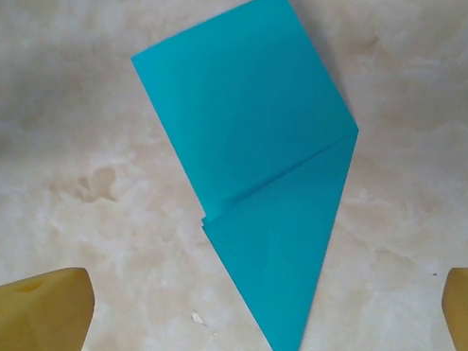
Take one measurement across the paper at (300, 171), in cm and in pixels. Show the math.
True size ~ 8.8 cm
Edges: (205, 214), (353, 148)
Size in pixels = sqrt((353 - 205)**2 + (214 - 148)**2) = 162 px
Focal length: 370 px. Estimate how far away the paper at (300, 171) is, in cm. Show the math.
Depth = focal length * true size / size in pixels = 370 * 8.8 / 162 = 20.1 cm
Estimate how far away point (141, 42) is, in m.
0.29
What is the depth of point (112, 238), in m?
0.27
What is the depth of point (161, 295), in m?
0.24
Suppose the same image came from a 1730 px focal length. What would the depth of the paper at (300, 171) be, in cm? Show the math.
Depth = focal length * true size / size in pixels = 1730 * 8.8 / 162 = 94.0 cm
